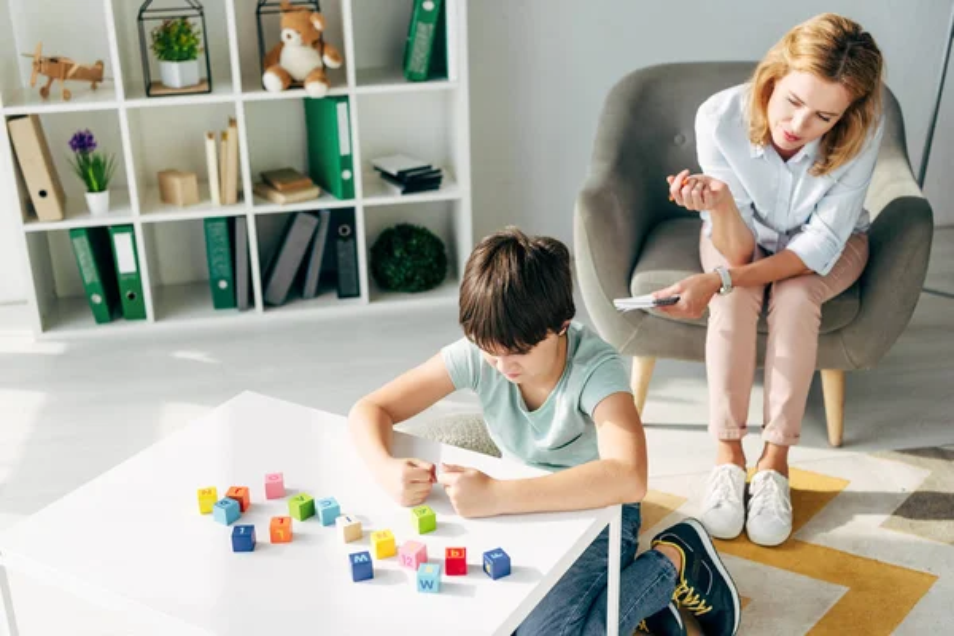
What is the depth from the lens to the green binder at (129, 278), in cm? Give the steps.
Opposite edges: (121, 225), (136, 320)
Physical span parallel to the image plane ≈ 26.3 cm
Span in pixels = √((136 − 121)² + (320 − 225)²) = 96 px
Focal length ≈ 1130 px
Distance = focal length × physical span / span in pixels = 1130 × 26.3 / 96 = 309.6 cm
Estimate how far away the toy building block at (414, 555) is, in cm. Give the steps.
Opposite edges: (412, 540), (412, 570)
Physical span parallel to the image plane ≈ 3.6 cm
Span in pixels = 570 − 540 = 30 px
Distance = focal length × physical span / span in pixels = 1130 × 3.6 / 30 = 135.6 cm
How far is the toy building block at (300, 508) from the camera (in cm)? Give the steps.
Opposite edges: (301, 492), (301, 521)
Physical span parallel to the image plane ≈ 3.7 cm
Span in pixels = 521 − 492 = 29 px
Distance = focal length × physical span / span in pixels = 1130 × 3.7 / 29 = 144.2 cm
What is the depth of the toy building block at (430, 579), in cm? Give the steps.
Opposite edges: (428, 562), (428, 593)
Physical span parallel to the image plane ≈ 3.5 cm
Span in pixels = 593 − 562 = 31 px
Distance = focal length × physical span / span in pixels = 1130 × 3.5 / 31 = 127.6 cm
